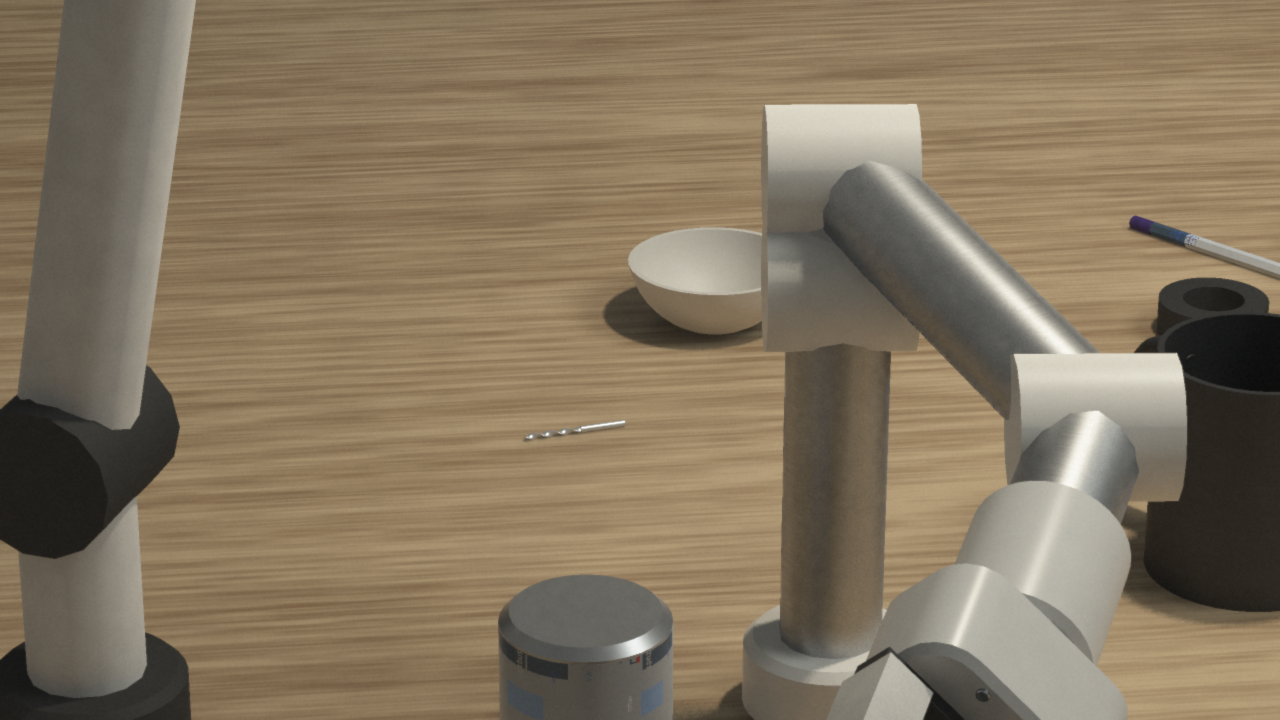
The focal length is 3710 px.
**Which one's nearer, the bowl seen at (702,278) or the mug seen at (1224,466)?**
The mug is closer to the camera.

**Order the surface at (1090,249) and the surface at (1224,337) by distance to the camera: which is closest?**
The surface at (1224,337) is the nearer one.

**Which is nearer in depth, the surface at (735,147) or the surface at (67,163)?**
Should be the surface at (67,163).

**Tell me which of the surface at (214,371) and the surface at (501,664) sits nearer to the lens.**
It's the surface at (501,664).

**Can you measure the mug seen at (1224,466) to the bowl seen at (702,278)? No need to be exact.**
They're about 0.4 metres apart.

